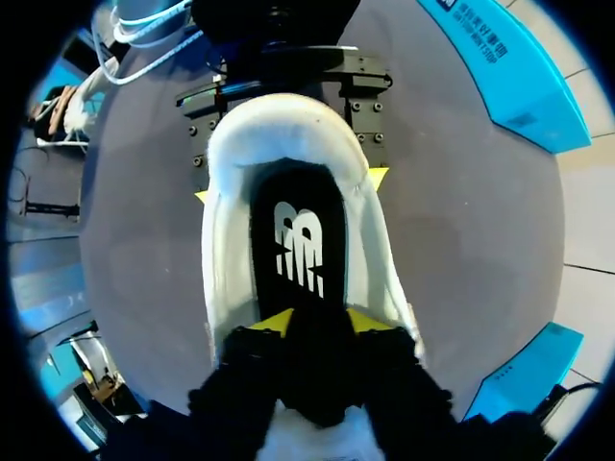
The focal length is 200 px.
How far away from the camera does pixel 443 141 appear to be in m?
0.168

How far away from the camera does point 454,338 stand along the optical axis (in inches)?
7.09

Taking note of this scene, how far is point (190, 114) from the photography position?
0.086 m

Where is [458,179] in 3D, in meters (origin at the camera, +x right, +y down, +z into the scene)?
(0.144, -0.060, 0.170)

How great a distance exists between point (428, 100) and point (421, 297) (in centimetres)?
21.2

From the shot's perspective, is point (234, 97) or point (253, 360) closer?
point (253, 360)

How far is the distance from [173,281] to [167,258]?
23mm

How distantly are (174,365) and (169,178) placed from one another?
217 millimetres

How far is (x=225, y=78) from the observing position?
0.274 feet

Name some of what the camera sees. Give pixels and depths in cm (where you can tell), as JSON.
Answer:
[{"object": "shoe", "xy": [225, 250]}, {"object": "black insole", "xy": [297, 240], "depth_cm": 11.5}]

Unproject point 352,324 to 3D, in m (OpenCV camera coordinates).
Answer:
(0.015, 0.043, 0.092)

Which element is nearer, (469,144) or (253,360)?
(253,360)

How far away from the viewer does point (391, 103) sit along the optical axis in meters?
0.163

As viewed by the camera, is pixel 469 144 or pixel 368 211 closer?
pixel 368 211

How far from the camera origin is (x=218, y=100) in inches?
3.51

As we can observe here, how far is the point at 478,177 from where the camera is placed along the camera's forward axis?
0.172 m

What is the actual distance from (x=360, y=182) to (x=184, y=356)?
248 mm

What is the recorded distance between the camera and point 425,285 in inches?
6.81
